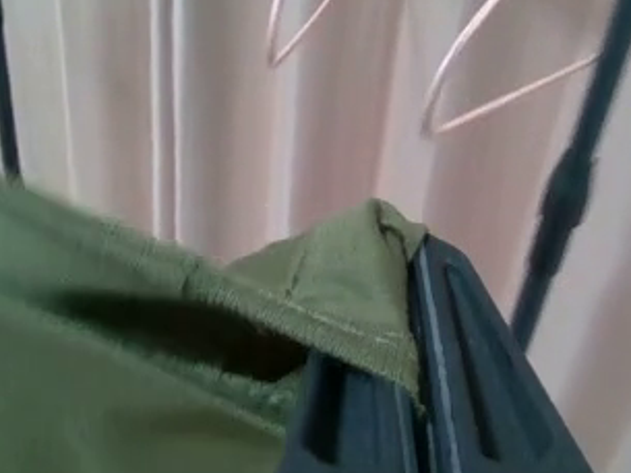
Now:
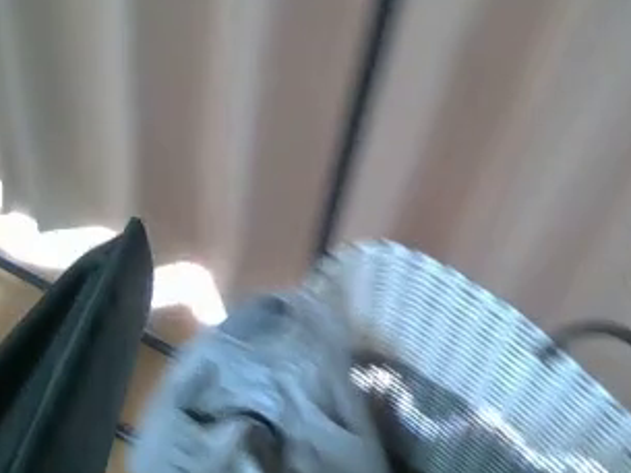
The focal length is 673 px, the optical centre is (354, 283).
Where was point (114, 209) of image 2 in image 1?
hidden
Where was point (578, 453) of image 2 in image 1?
out of view
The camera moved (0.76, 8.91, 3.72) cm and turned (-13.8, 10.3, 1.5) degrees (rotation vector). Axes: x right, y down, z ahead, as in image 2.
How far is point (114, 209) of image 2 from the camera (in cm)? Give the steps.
Match in image 1: hidden, so can't triangulate
Depth by eye ≈ 108.3 cm
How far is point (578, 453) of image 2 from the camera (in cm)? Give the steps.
Match in image 1: out of view, so can't triangulate
Depth by eye ≈ 63.8 cm
